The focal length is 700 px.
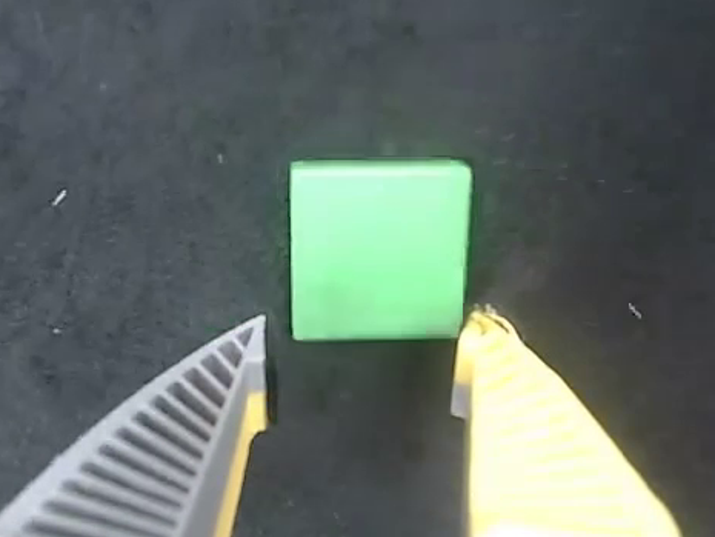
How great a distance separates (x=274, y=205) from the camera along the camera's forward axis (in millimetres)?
141

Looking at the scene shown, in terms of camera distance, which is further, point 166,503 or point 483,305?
point 483,305

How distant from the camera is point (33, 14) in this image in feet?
0.407

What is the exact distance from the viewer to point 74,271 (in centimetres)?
14.0

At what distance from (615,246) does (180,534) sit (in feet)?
0.363

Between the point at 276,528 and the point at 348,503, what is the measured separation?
0.018 m

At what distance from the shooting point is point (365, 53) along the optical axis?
0.134 metres

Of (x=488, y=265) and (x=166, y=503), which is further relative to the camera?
(x=488, y=265)

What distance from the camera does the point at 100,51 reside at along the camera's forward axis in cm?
12.7

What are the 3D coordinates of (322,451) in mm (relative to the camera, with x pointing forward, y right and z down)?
(161, -8, 41)

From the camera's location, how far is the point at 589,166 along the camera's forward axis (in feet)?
0.483

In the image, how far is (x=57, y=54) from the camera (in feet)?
0.416

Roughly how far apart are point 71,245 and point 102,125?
0.026 metres

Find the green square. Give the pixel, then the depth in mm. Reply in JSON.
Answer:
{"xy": [379, 250], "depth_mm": 134}

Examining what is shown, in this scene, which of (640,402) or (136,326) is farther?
(640,402)

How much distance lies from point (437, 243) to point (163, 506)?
0.237ft

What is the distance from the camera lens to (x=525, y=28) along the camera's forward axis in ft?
0.449

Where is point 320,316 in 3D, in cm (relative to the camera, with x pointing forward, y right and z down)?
(13.7, -0.7, 0.9)
